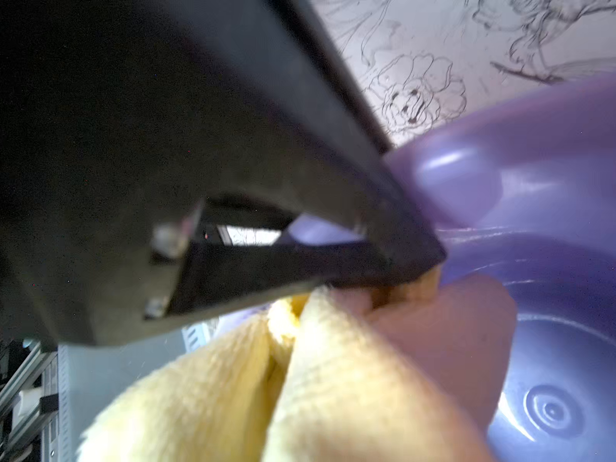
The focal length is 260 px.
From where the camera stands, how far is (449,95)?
0.768 ft

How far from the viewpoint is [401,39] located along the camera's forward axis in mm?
273

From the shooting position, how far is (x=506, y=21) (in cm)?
21.8

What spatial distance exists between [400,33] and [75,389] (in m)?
0.751

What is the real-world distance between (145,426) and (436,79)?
0.988 feet

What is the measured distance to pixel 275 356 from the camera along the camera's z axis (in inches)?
2.77

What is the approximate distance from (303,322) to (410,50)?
30.1cm

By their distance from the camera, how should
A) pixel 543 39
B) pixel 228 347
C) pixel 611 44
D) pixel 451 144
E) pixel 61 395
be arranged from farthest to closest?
pixel 61 395, pixel 543 39, pixel 611 44, pixel 228 347, pixel 451 144

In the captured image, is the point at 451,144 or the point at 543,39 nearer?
the point at 451,144

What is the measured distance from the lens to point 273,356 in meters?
0.071

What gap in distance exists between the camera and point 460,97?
0.228 metres

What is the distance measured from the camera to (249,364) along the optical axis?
0.216 ft

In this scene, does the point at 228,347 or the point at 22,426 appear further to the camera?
the point at 22,426

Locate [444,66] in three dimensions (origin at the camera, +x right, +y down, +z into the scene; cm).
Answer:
(13.3, -14.8, 24.1)

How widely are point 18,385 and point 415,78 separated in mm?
921

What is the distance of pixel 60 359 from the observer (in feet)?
1.875

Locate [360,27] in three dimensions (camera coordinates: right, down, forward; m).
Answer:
(0.064, -0.227, 0.305)

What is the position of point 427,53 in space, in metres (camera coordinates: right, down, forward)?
(0.122, -0.167, 0.253)

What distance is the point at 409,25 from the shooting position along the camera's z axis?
27.0cm

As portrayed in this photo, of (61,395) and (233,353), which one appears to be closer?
(233,353)

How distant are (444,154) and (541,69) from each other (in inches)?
9.69

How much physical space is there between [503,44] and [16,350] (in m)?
1.016

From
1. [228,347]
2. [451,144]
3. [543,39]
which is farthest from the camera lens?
[543,39]
